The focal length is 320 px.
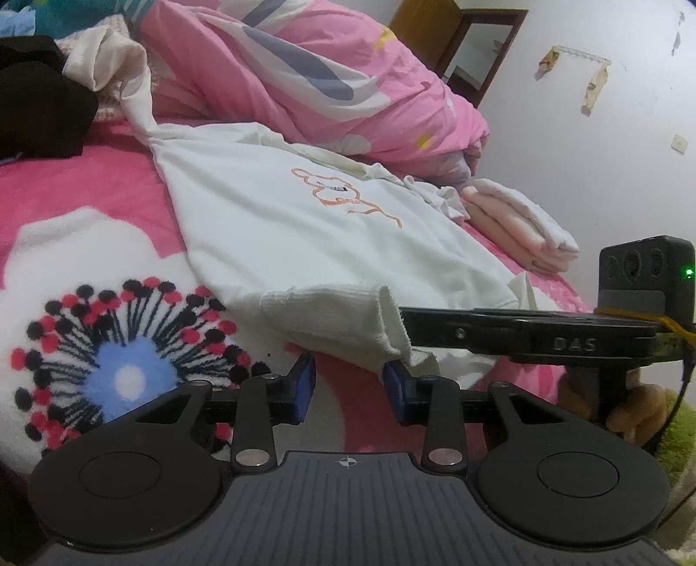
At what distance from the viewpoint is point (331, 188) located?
0.453 m

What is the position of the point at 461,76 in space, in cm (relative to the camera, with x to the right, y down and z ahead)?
(107.6, -206.4, 255.5)

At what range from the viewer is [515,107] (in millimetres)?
1672

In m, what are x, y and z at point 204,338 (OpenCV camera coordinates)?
(-0.075, 0.025, 0.156)

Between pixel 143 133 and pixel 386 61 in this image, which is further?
pixel 386 61

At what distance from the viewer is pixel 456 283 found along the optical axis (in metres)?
0.298

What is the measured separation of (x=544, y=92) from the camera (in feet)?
4.800

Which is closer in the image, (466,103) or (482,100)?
(466,103)

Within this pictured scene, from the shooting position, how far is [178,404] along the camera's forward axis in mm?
86

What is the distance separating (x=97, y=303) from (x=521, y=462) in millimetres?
192

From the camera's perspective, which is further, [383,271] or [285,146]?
[285,146]

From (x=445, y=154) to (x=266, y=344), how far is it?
0.894 meters

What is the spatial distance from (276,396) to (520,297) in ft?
0.901

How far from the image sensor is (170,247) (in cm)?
19.5

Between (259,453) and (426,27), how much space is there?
3.022 m

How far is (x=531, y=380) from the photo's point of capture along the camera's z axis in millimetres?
291

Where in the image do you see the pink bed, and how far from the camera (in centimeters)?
(78, 183), 19.5 centimeters

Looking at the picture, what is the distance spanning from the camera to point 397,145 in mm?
721
